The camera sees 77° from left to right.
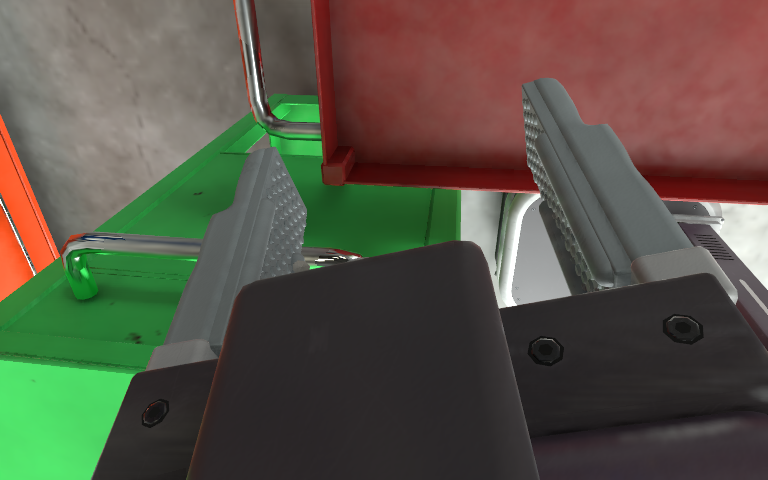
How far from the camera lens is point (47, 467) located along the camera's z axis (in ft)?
1.559

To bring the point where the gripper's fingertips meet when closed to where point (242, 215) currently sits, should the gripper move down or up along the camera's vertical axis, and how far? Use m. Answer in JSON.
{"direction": "down", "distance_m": 0.021}

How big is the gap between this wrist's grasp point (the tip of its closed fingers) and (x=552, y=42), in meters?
0.386

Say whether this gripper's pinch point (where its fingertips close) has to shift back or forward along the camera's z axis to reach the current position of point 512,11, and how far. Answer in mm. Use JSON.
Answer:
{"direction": "forward", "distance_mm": 304}

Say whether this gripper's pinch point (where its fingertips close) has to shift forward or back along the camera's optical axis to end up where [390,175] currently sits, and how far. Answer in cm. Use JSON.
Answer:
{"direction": "forward", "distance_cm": 37.1}

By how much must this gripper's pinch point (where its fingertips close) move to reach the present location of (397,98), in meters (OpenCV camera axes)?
(0.008, -0.123, 0.361)

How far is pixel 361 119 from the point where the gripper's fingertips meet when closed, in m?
0.394

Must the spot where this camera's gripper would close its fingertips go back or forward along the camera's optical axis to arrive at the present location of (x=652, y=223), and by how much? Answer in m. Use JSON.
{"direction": "back", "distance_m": 0.066}

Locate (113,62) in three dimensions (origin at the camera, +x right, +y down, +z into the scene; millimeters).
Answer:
(-726, -476, 1299)

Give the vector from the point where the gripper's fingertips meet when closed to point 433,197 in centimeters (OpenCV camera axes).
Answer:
(6.0, -2.9, 49.4)

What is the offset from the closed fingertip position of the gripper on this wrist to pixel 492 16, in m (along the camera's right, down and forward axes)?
(0.098, -0.186, 0.308)

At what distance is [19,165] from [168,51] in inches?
21.17

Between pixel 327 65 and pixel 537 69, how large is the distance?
0.210m

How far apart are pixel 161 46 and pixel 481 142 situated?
1077 mm

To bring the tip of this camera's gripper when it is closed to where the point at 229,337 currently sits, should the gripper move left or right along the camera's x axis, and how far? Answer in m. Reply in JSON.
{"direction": "left", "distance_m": 0.024}

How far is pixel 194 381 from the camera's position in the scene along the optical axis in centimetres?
8.0

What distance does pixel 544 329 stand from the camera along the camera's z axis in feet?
0.228

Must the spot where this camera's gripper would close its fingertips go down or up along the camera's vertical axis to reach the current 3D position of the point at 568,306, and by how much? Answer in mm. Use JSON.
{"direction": "down", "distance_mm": 38}

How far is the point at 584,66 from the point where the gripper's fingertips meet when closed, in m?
0.398

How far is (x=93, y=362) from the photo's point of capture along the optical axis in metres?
0.393
